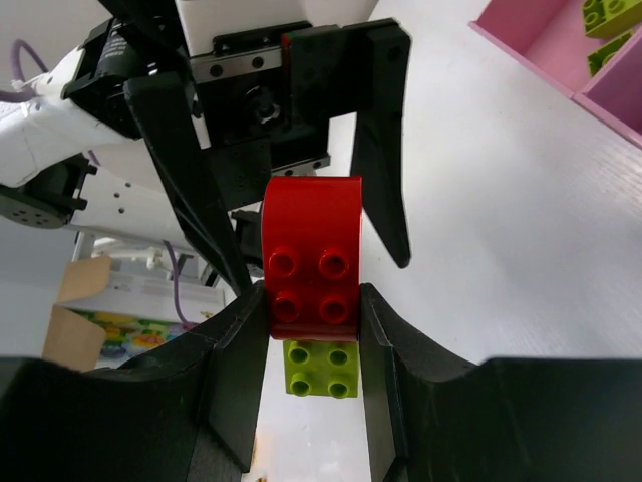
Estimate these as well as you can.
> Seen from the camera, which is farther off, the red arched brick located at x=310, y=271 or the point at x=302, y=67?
The point at x=302, y=67.
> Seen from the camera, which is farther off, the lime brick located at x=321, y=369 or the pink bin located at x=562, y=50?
The pink bin.
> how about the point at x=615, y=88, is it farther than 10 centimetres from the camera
Yes.
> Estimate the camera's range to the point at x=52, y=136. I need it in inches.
12.8 inches.
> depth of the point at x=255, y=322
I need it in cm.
11.3 centimetres.
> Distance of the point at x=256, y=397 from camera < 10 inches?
Yes.
